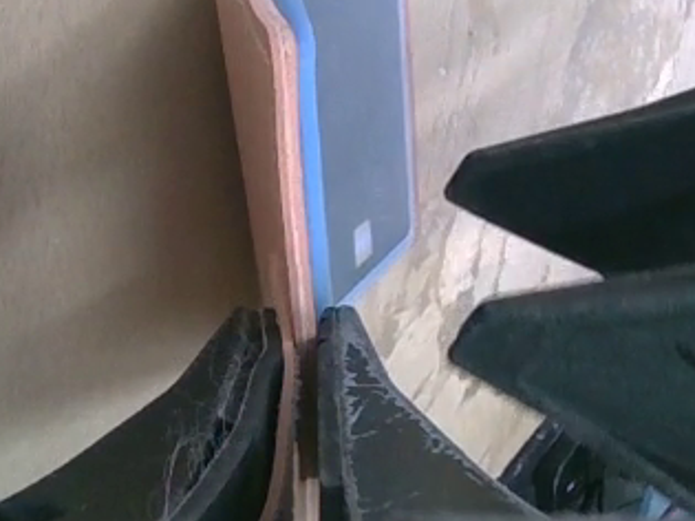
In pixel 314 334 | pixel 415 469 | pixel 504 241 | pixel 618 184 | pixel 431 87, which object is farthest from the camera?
pixel 504 241

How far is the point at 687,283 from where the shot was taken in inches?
5.83

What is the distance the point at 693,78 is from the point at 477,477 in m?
0.451

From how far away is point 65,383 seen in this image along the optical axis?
0.192m

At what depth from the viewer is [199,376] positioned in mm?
110

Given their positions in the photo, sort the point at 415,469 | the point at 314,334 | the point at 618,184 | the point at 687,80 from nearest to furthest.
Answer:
1. the point at 415,469
2. the point at 314,334
3. the point at 618,184
4. the point at 687,80

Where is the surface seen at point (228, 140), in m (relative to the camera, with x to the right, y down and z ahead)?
(-0.027, -0.027, 0.213)

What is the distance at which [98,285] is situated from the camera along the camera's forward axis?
0.632 feet

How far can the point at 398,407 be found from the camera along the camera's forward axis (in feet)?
0.332

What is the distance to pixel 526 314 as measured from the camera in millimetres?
152

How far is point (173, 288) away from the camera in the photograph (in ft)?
0.689

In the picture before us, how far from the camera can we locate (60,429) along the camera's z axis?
0.194m

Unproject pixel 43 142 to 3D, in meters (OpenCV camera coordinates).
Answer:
(-0.056, -0.022, 0.173)

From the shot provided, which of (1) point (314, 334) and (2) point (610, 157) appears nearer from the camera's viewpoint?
(1) point (314, 334)

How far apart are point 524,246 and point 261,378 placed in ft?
0.844

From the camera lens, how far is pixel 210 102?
206 mm

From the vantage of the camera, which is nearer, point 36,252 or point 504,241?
point 36,252

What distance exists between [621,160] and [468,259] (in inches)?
4.96

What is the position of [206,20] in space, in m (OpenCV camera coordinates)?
(-0.030, -0.051, 0.199)

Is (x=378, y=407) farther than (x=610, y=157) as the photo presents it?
No

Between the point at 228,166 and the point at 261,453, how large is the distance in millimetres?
128

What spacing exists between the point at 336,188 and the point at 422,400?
117 millimetres

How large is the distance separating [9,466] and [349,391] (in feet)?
0.351
